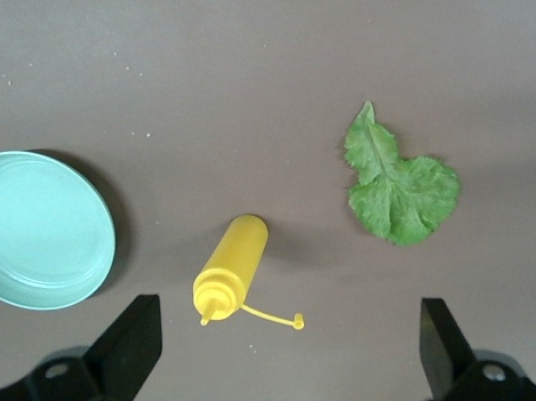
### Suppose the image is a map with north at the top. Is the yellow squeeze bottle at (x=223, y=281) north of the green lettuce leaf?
No.

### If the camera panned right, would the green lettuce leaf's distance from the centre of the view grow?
No.

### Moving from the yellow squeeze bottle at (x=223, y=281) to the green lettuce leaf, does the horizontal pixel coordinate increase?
Yes.

